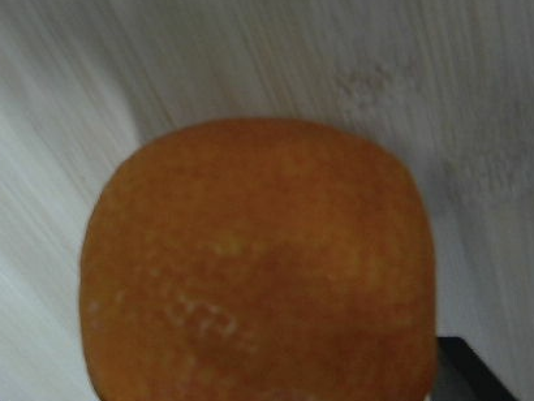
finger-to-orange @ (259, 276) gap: 5 centimetres.
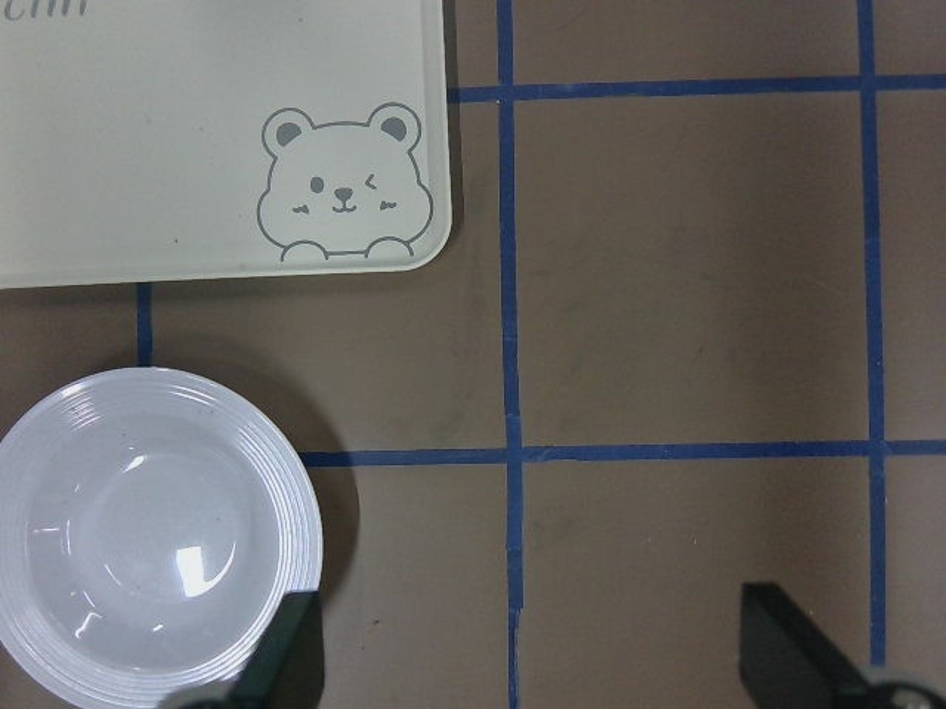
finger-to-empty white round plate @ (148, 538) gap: 38 centimetres.
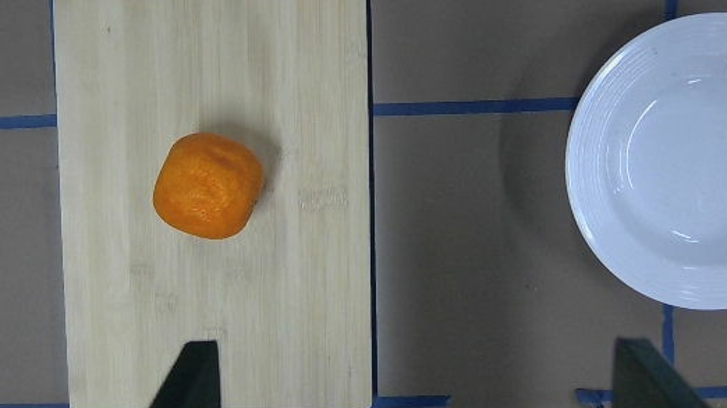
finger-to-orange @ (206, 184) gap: 30 centimetres.
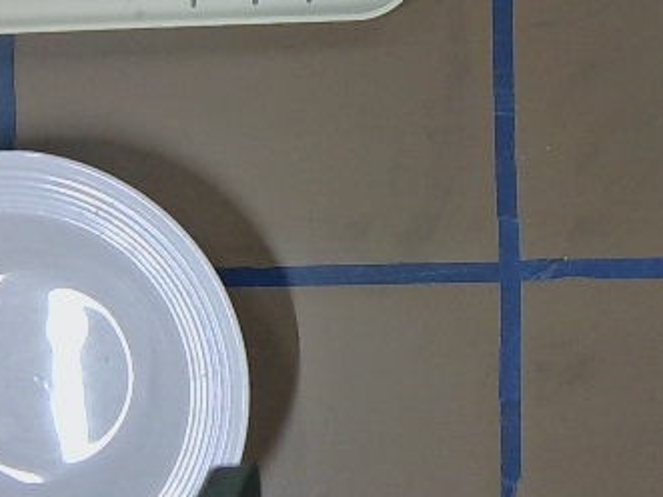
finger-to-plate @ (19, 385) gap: 38 centimetres.
